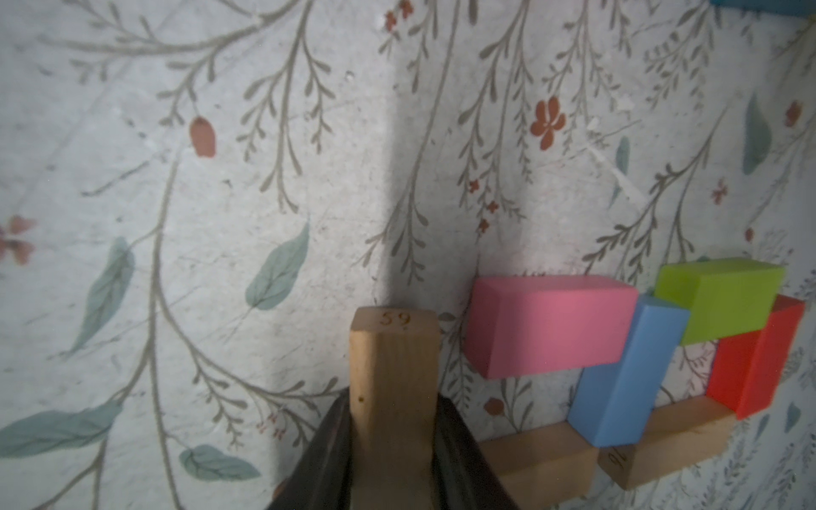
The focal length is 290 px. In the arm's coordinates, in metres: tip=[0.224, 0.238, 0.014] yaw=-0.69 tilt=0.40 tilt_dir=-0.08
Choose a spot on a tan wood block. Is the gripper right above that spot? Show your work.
Tan wood block: at (375, 372)
Where the gripper would land: (398, 412)
Error right in the picture ≈ -0.011 m
Error up in the picture ≈ 0.022 m
Picture right, in the arm's axes = (cos(yaw), sin(yaw)) = (cos(-0.69), sin(-0.69)) = (0.771, -0.637)
Picture up, in the arm's axes = (-sin(yaw), cos(yaw)) = (0.637, 0.771)
Move = error right × picture right + error up × picture up = -0.011 × (0.771, -0.637) + 0.022 × (0.637, 0.771) = (0.006, 0.024) m
Goal = tip + move = (0.224, 0.238) + (0.006, 0.024) = (0.230, 0.262) m
Length of the move = √(0.006² + 0.024²) = 0.025 m
Lined up (within 0.02 m)? 0.025 ≥ 0.02, so no
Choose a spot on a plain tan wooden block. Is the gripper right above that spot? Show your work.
Plain tan wooden block: at (687, 432)
Where the gripper would land: (398, 412)
Error right in the picture ≈ 0.147 m
Error up in the picture ≈ -0.042 m
Picture right, in the arm's axes = (cos(yaw), sin(yaw)) = (cos(-0.69), sin(-0.69)) = (0.771, -0.637)
Picture up, in the arm's axes = (-sin(yaw), cos(yaw)) = (0.637, 0.771)
Move = error right × picture right + error up × picture up = 0.147 × (0.771, -0.637) + (-0.042) × (0.637, 0.771) = (0.087, -0.126) m
Goal = tip + move = (0.224, 0.238) + (0.087, -0.126) = (0.311, 0.112) m
Length of the move = √(0.087² + (-0.126)²) = 0.153 m
Lined up (within 0.02 m)? 0.153 ≥ 0.02, so no
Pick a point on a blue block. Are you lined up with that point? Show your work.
Blue block: at (619, 388)
Where the gripper would land: (398, 412)
Error right in the picture ≈ 0.090 m
Error up in the picture ≈ -0.006 m, after correcting for the viewing angle (in raw pixels, the point is above the landing spot)
Picture right, in the arm's axes = (cos(yaw), sin(yaw)) = (cos(-0.69), sin(-0.69)) = (0.771, -0.637)
Picture up, in the arm's axes = (-sin(yaw), cos(yaw)) = (0.637, 0.771)
Move = error right × picture right + error up × picture up = 0.090 × (0.771, -0.637) + (-0.006) × (0.637, 0.771) = (0.066, -0.062) m
Goal = tip + move = (0.224, 0.238) + (0.066, -0.062) = (0.290, 0.176) m
Length of the move = √(0.066² + (-0.062)²) = 0.091 m
Lined up (within 0.02 m)? 0.091 ≥ 0.02, so no
